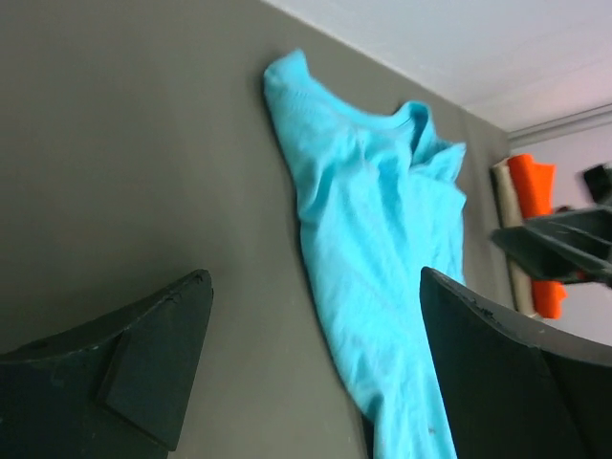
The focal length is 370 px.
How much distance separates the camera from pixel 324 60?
24.9cm

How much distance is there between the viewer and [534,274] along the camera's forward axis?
42.6 cm

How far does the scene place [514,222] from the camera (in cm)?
55.8

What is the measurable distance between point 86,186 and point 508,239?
42.7 cm

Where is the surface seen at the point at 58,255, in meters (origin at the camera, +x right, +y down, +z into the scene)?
(-0.077, 0.008, 0.113)

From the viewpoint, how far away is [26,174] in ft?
0.360

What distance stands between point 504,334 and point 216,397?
11.2 centimetres

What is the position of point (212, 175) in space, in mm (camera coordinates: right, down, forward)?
(-43, -24, 163)

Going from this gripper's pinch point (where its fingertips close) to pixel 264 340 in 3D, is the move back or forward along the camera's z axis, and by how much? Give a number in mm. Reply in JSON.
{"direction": "forward", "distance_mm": 22}

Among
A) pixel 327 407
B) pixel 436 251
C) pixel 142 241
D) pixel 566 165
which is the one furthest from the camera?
pixel 566 165

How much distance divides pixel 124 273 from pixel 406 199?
19.6 cm

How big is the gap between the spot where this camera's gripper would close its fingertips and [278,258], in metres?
0.042

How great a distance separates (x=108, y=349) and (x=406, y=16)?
0.276m

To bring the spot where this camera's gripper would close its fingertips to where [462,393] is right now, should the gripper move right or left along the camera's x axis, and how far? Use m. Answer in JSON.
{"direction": "right", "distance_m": 0.042}

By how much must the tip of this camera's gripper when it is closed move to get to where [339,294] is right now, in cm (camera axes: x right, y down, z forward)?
(1.5, 1.6, 5.9)

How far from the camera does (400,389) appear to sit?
0.234m

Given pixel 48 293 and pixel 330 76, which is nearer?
pixel 48 293

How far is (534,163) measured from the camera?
1.894 feet

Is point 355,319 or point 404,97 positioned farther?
point 404,97

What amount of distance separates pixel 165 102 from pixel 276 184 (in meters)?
0.066

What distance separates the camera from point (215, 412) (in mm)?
146

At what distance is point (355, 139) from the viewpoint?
22.8 centimetres

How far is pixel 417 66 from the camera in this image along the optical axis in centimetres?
34.6

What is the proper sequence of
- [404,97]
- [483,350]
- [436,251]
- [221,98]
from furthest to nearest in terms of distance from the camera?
1. [404,97]
2. [436,251]
3. [221,98]
4. [483,350]

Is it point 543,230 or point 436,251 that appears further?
point 543,230

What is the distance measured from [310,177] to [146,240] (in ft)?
0.308

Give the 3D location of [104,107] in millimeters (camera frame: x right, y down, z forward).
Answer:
(-73, -43, 131)
